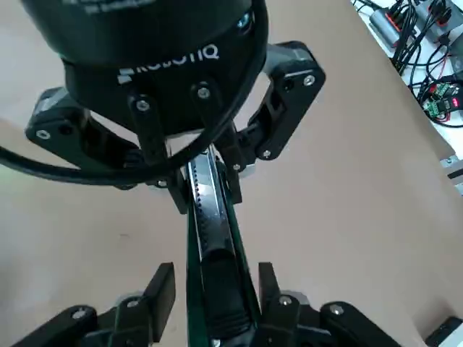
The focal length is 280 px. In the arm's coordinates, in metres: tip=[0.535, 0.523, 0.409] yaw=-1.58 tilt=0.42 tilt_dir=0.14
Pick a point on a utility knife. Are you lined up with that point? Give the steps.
Utility knife: pixel (215, 242)
Where the gripper would land: (217, 272)
Offset right in the picture ≈ 0.002 m
Offset up in the picture ≈ 0.015 m
Picture right, in the arm's axes = (cos(yaw), sin(yaw)) = (cos(-1.58), sin(-1.58)) = (-0.009, -1.000)
Picture up, in the arm's axes = (-sin(yaw), cos(yaw)) = (1.000, -0.009)
Move = offset right × picture right + offset up × picture up = 0.002 × (-0.009, -1.000) + 0.015 × (1.000, -0.009) = (0.015, -0.002) m
Goal = tip + move = (0.535, 0.523) + (0.015, -0.002) = (0.550, 0.521) m
Length of the move = √(0.015² + (-0.002)²) = 0.015 m
Lined up (within 0.02 m)? 0.015 < 0.02, so yes
